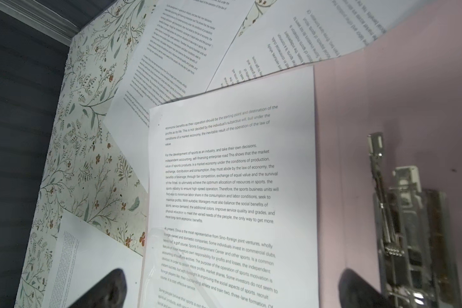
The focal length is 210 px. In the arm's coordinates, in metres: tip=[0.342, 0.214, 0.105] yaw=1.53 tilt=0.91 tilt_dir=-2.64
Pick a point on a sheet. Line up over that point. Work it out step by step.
Sheet: at (230, 273)
Where the gripper would land: (298, 255)
Gap right in the picture ≈ -0.066 m
Gap up in the picture ≈ -0.019 m
Picture right, in the arm's axes = (cos(yaw), sin(yaw)) = (cos(1.53), sin(1.53)) = (0.041, 0.999)
Picture up, in the arm's axes = (-sin(yaw), cos(yaw)) = (-0.999, 0.041)
Move = gap right × picture right + gap up × picture up = -0.066 × (0.041, 0.999) + (-0.019) × (-0.999, 0.041) = (0.016, -0.067) m
New position = tip + move = (0.342, 0.214) + (0.016, -0.067) = (0.358, 0.147) m
Length of the move = √(0.016² + (-0.067)²) = 0.069 m
Lined up to begin with (within 0.02 m)? 0.069 ≥ 0.02, so no
